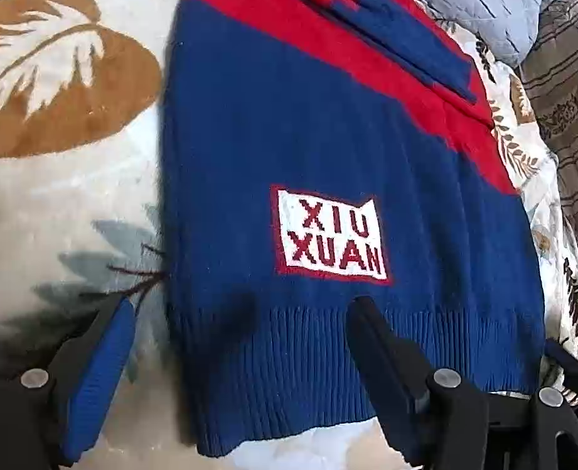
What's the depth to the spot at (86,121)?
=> approximately 14.1 cm
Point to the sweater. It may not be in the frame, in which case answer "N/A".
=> (339,172)
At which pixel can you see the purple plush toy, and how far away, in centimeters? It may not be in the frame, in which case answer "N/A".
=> N/A
